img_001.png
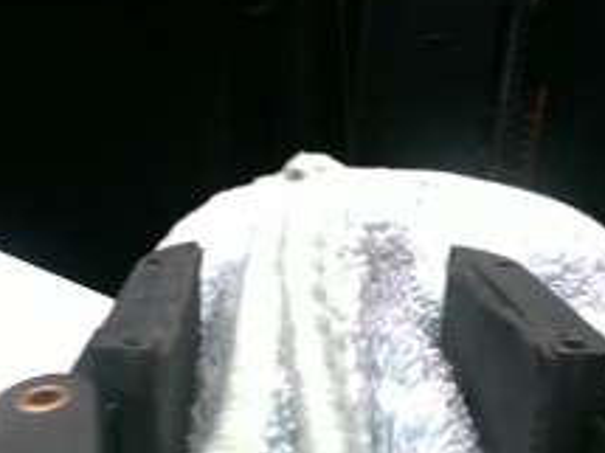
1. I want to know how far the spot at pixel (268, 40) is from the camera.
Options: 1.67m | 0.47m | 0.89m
1.67m
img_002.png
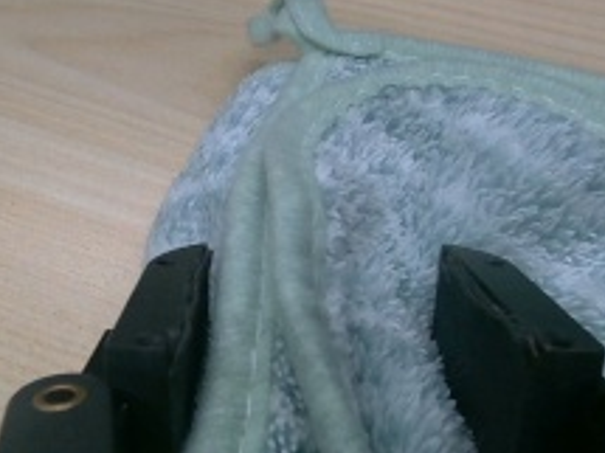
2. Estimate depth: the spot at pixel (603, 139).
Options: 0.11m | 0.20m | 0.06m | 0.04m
0.11m
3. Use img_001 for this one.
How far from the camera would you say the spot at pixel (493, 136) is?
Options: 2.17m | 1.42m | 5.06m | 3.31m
2.17m
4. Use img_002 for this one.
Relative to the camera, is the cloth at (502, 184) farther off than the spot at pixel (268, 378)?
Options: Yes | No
Yes
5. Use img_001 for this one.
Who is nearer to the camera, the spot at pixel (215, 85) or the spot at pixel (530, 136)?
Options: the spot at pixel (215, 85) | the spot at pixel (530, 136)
the spot at pixel (215, 85)
